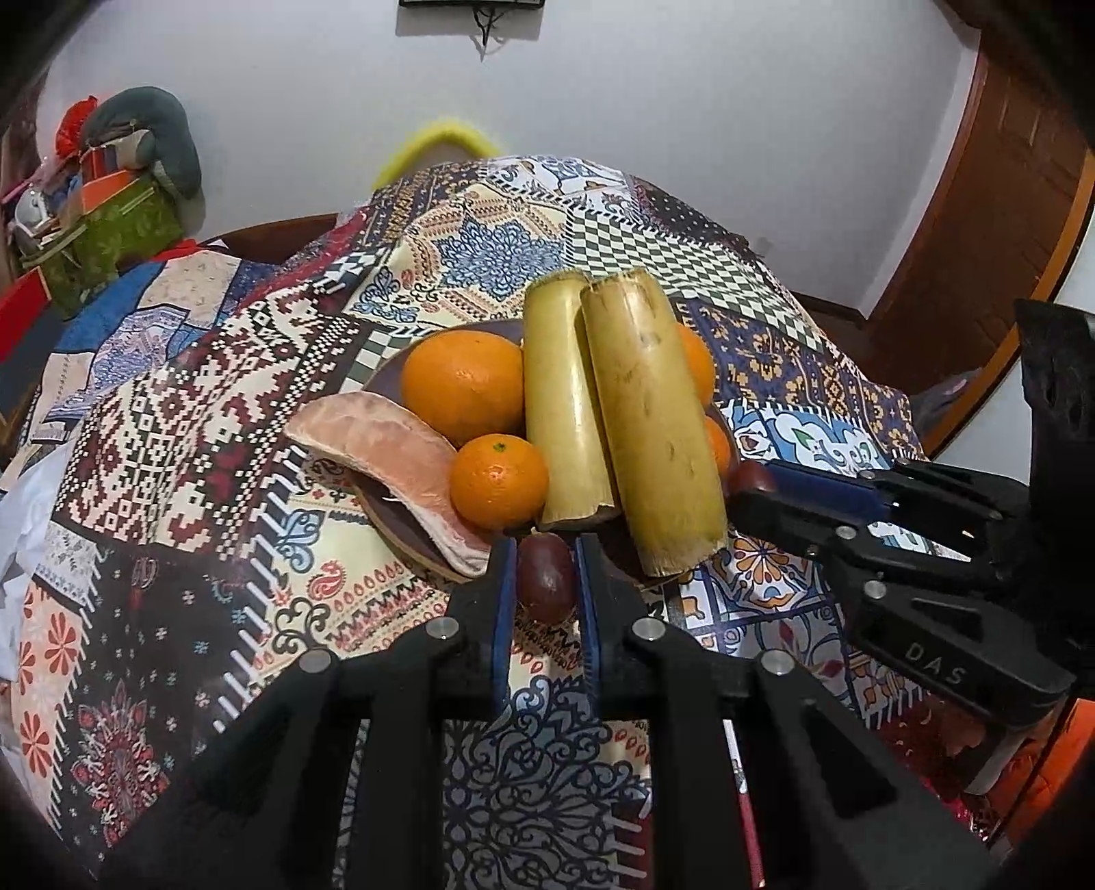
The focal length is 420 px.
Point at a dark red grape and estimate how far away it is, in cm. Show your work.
Pixel: (545, 579)
Edge pixels: (547, 533), (547, 624)
Size in the image = 624 − 533 = 91 px
Actual size ≈ 2.6 cm
Depth = focal length × actual size ÷ size in the image = 420 × 2.6 ÷ 91 = 12.0 cm
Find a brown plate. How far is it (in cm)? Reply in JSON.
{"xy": [404, 527], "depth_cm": 14.9}
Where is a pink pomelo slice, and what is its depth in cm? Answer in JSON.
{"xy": [389, 451], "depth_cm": 15.0}
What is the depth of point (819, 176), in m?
1.19
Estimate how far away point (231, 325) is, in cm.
20.4
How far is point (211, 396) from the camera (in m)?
0.18
